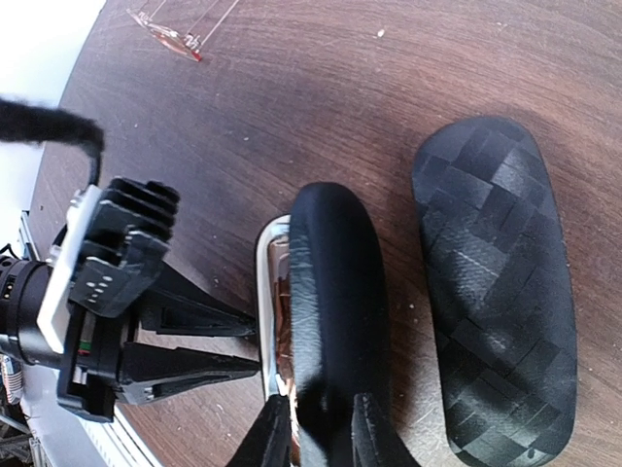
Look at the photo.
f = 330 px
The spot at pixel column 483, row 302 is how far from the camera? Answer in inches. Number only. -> 4.3
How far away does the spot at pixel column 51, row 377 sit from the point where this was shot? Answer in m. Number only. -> 0.393
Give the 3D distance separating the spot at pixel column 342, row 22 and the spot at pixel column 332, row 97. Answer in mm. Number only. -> 58
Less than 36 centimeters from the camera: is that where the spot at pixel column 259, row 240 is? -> yes
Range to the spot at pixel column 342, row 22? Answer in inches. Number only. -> 7.4
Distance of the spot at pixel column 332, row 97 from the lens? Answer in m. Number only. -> 0.188
